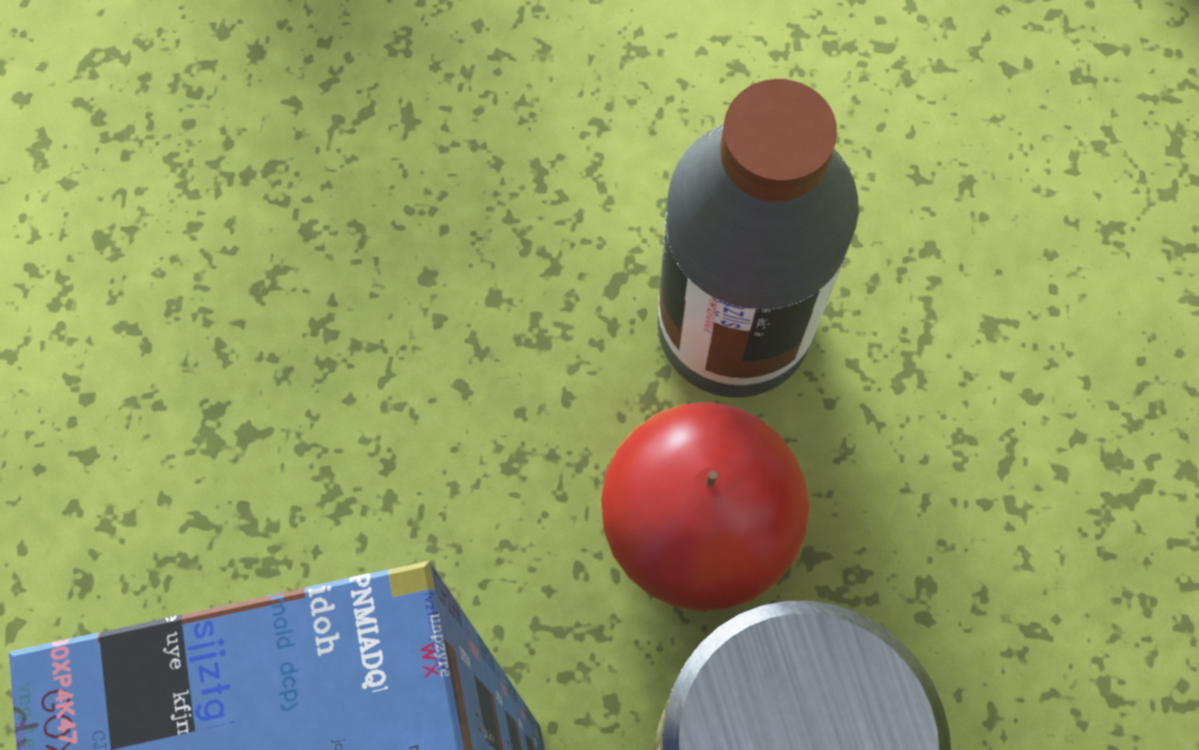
Which lies at the greater depth: the point at (799,359) or the bottle @ (754,240)?
The point at (799,359) is further away.
I need the actual distance from the point at (978,541) to the bottle @ (754,240), not the on-screen one. (Unit: mm)
Best guess: 158 mm.
How far away does the point at (165,354) sit from the point where this was shot? (Unit: mm)
The camera is 503 mm from the point at (165,354).
